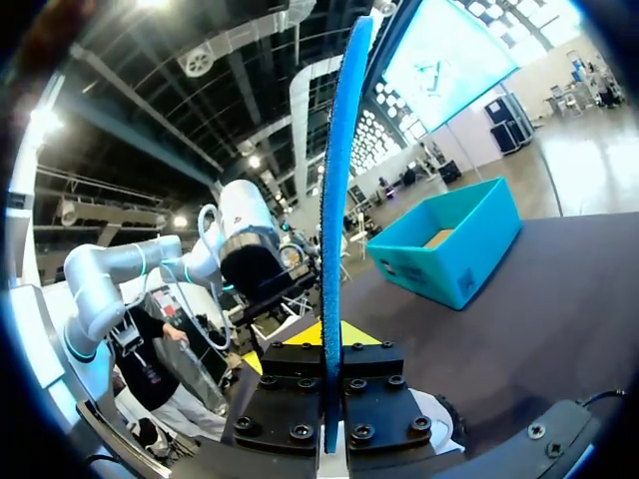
<question>Checking: how far is the surface at (155, 234) from my camera right now? Round it.</question>
<answer>4.9m</answer>
<question>The surface at (478, 167) and the surface at (182, 324): which one is nearer to the camera?</question>
<answer>The surface at (182, 324)</answer>
<question>From where this photo was taken, how far away is the surface at (430, 367)? Round it.</question>
<answer>0.3m</answer>
<question>For this image, determine the depth of the surface at (189, 153). Round it.</question>
<answer>4.5m</answer>
<question>Range to the surface at (162, 208)? Round it.</question>
<answer>5.1m</answer>
<question>distance from camera to the surface at (197, 169)? Round it.</question>
<answer>5.0m</answer>
<question>Please determine how far apart the surface at (430, 367) and the surface at (197, 169) are. Round it.</question>
<answer>6.8m</answer>
<question>For the log: distance between the surface at (478, 167) and the surface at (155, 234)? Round it.</question>
<answer>9.7m</answer>
